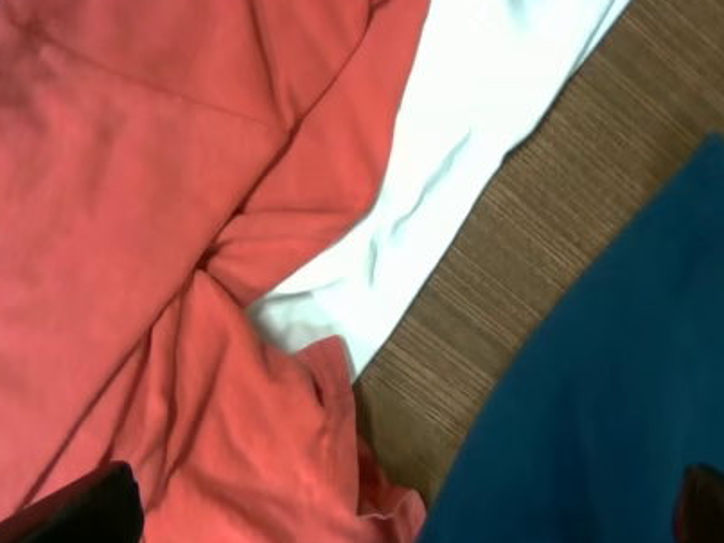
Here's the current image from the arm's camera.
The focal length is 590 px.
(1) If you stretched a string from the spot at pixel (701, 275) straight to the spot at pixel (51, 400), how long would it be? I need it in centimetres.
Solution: Roughly 27.4 cm.
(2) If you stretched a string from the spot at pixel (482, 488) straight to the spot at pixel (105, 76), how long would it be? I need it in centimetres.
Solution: Roughly 22.8 cm.
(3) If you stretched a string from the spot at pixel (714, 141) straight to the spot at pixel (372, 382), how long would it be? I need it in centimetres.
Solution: Roughly 18.7 cm.
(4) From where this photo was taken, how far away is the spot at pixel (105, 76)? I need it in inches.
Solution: About 9.2 in.
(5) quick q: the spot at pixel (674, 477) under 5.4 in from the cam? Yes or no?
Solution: no
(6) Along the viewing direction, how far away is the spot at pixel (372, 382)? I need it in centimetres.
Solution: About 25.6 cm.
